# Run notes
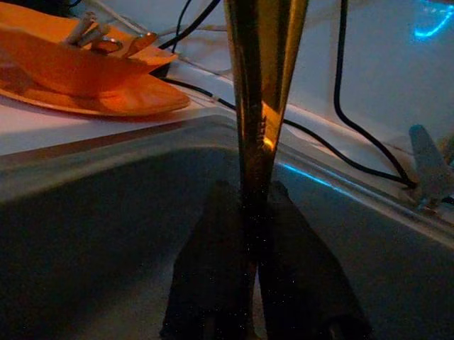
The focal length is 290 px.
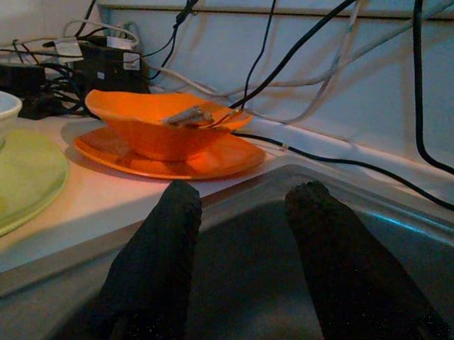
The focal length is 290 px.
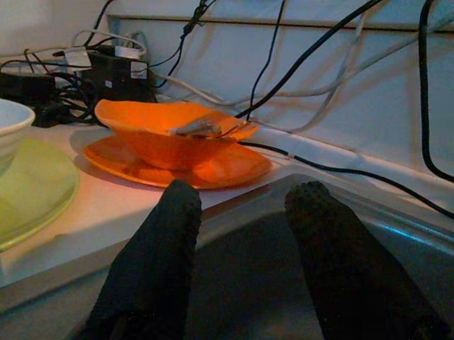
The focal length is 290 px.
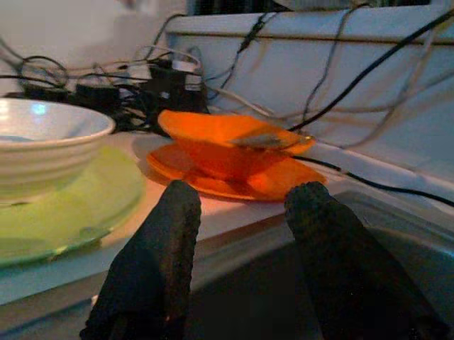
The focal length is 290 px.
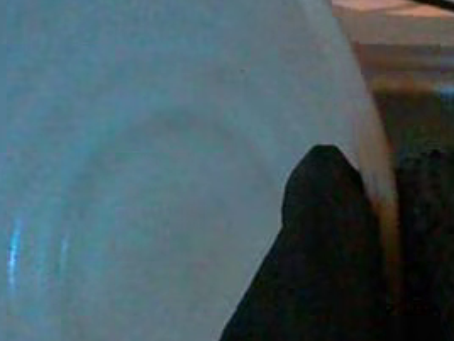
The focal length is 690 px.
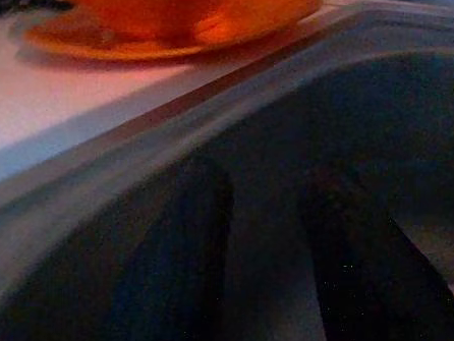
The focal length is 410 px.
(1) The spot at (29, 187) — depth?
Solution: It's about 17 cm away.
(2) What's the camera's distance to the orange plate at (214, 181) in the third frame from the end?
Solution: That's 35 cm.
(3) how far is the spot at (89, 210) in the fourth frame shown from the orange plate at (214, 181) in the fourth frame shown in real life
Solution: The distance is about 15 cm.
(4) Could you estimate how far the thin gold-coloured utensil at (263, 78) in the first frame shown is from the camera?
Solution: 6 cm, roughly.
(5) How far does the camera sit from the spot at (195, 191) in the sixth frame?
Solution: About 8 cm.
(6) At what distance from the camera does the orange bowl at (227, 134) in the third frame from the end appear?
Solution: I'd say 45 cm.
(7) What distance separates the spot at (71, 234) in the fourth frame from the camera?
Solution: Its depth is about 21 cm.
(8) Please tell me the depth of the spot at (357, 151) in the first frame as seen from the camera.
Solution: Roughly 36 cm from the viewpoint.
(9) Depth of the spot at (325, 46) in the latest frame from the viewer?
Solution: Its depth is about 28 cm.
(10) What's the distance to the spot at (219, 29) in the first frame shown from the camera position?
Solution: 41 cm, roughly.
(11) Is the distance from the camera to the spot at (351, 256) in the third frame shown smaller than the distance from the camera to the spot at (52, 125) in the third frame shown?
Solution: yes
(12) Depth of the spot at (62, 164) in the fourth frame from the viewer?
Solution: Roughly 21 cm.
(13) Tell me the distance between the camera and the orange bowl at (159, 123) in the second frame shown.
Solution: Its depth is about 27 cm.
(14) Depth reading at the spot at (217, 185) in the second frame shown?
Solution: Somewhere near 31 cm.
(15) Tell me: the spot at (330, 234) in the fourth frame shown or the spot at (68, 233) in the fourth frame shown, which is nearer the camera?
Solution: The spot at (330, 234) in the fourth frame shown is in front.
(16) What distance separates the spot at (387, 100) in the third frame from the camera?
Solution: It's 36 cm away.
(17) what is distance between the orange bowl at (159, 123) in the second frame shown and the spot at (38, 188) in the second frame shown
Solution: About 12 cm, straight-line.
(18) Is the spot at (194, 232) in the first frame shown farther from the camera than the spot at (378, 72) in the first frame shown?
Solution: no
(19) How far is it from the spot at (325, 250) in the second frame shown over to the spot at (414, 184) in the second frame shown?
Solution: Straight line: 34 cm.
